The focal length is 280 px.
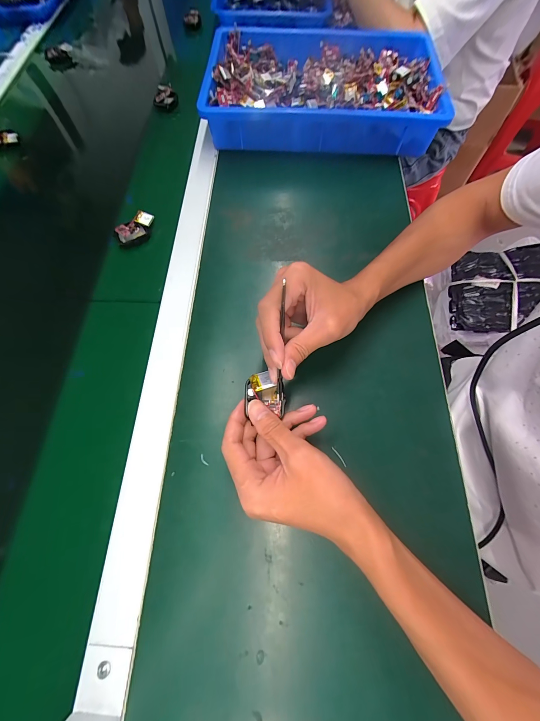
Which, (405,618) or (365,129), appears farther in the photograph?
(365,129)

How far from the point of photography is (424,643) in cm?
18.7

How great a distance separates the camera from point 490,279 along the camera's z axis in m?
0.716

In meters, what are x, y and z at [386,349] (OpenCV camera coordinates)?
(0.137, -0.013, 0.326)

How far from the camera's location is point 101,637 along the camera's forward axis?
234 millimetres

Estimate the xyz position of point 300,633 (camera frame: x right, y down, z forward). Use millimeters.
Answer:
(26, 230, 234)

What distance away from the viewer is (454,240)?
1.072ft

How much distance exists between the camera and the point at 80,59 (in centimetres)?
95.2

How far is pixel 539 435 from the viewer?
0.935 feet

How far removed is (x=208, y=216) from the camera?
40.7cm

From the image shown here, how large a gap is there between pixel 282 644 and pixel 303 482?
147 millimetres

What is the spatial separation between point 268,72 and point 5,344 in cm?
116.3

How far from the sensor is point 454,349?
18.41 inches

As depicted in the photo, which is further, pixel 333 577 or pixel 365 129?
pixel 365 129

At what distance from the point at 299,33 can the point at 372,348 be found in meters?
0.598

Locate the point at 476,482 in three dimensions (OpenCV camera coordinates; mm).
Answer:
(282, 166, 378)

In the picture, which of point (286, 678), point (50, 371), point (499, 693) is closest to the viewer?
point (499, 693)

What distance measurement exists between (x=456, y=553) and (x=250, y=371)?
25.8 cm

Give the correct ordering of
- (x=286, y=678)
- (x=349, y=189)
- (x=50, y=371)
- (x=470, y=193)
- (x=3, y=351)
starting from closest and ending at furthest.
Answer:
(x=286, y=678), (x=470, y=193), (x=349, y=189), (x=3, y=351), (x=50, y=371)

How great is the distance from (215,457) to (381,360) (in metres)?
0.214

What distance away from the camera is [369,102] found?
1.405 feet

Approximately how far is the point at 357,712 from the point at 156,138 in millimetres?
905

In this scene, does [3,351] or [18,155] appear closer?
[18,155]
